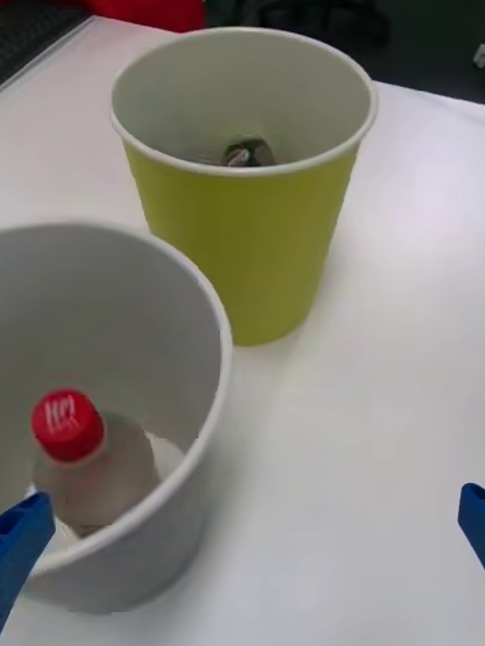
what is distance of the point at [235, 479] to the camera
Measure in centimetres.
46.2

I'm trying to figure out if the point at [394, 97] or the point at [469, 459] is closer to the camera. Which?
point at [469, 459]

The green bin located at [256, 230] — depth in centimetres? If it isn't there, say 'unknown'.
40.4

